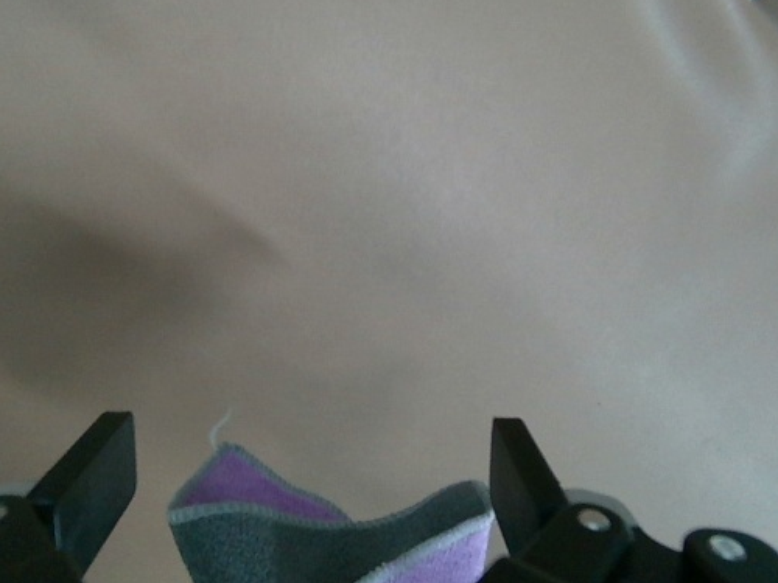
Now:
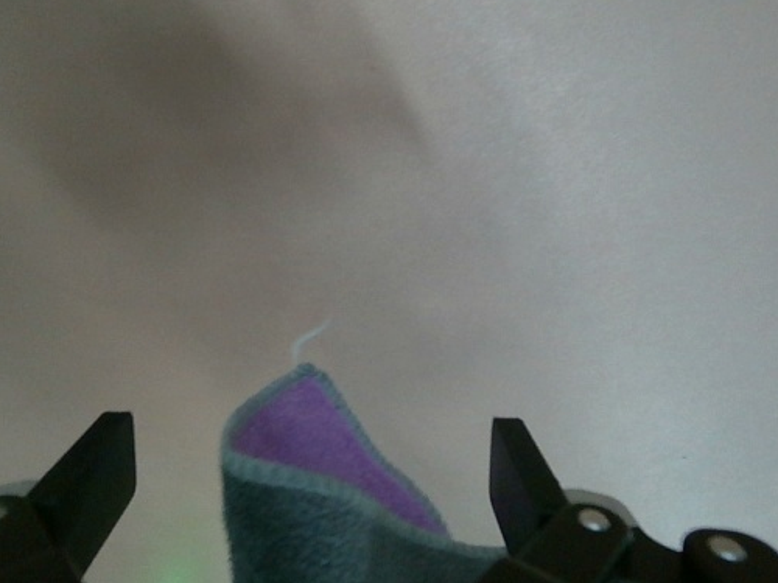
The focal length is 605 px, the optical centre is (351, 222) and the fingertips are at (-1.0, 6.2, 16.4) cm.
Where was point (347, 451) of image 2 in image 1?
[266, 491]
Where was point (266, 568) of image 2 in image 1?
[206, 569]
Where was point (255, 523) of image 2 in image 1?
[193, 545]
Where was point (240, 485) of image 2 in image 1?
[179, 527]
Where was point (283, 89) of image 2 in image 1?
[159, 255]
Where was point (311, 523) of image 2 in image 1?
[225, 531]
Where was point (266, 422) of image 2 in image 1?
[203, 491]
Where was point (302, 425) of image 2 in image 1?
[230, 485]
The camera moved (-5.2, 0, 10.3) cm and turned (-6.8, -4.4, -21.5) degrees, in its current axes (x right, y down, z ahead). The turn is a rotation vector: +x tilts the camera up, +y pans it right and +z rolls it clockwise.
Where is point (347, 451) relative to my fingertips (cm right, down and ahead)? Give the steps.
Match in image 1: (266, 491)
Lens distortion: small
Corrected for the turn = (266, 491) rotated by (6.8, 4.4, 21.5) degrees = (240, 370)
Shift in x = 240 − 347 = -107 px
Pixels from centre = 240 − 351 = -111 px
Depth = (focal length × move right − pixels from centre × move ahead) / shift = (605 × (-5.2) − (-111) × 10.3) / (-107) = (-3146 − (-1143.3)) / (-107) = -2002.7 / (-107) = 18.7 cm
Right of the camera = (x − centre x) × depth / focal length = (347 − 351) × 18.7 / 605 = -0.1 cm
Down from the camera = (y − centre y) × depth / focal length = (451 − 222) × 18.7 / 605 = 7.1 cm
Offset = (right, down, depth) − fingertips = (-0.1, 7.1, 18.7) − (-1.0, 6.2, 16.4) = (0.9, 0.9, 2.3) cm
Would the fingertips close on that exact spot? no
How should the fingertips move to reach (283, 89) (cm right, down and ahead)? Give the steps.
Match in image 1: (159, 255)
Lens distortion: small
Corrected for the turn = (159, 255) rotated by (6.8, 4.4, 21.5) degrees = (221, 122)
Shift in x = 221 − 283 = -62 px
Pixels from centre = 221 − 351 = -130 px
Depth = (focal length × move right − pixels from centre × move ahead) / shift = (605 × (-5.2) − (-130) × 10.3) / (-62) = (-3146 − (-1339)) / (-62) = -1807 / (-62) = 29.1 cm
Right of the camera = (x − centre x) × depth / focal length = (283 − 351) × 29.1 / 605 = -3.3 cm
Down from the camera = (y − centre y) × depth / focal length = (89 − 222) × 29.1 / 605 = -6.4 cm
Offset = (right, down, depth) − fingertips = (-3.3, -6.4, 29.1) − (-1.0, 6.2, 16.4) = (-2.3, -12.6, 12.7) cm
Would the fingertips close on that exact spot? no
